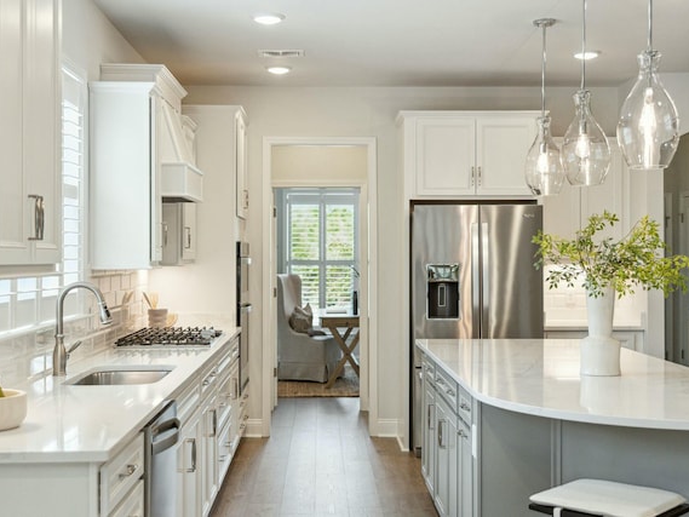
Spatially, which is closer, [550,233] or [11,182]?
[11,182]

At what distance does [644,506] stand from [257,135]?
4.54 m

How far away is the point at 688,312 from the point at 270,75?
15.9ft

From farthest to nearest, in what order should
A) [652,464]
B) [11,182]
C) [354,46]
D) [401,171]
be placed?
1. [401,171]
2. [354,46]
3. [652,464]
4. [11,182]

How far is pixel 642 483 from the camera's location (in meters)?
2.91

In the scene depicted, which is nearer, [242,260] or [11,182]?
[11,182]

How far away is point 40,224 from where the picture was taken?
2590mm

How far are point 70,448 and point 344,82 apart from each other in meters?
4.54

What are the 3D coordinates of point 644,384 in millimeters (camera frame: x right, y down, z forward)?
(1206, 506, 3298)

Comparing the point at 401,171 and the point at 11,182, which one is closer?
the point at 11,182

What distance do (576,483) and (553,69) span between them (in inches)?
152

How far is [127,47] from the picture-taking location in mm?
5112

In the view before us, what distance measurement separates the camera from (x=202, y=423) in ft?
13.2

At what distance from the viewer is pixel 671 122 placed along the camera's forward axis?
287cm

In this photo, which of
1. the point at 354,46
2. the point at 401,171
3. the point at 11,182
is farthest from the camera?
the point at 401,171

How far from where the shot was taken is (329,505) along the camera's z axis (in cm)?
470

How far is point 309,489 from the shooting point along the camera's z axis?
500cm

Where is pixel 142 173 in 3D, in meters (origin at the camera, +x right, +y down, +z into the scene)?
(-1.05, -0.44, 4.28)

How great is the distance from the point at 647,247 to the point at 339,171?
445 centimetres

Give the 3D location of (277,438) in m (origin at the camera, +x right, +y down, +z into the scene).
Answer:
(-0.51, 1.39, 6.33)

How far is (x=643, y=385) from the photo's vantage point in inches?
129

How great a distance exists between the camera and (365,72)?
5.94m

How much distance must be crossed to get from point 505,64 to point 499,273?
1460 millimetres
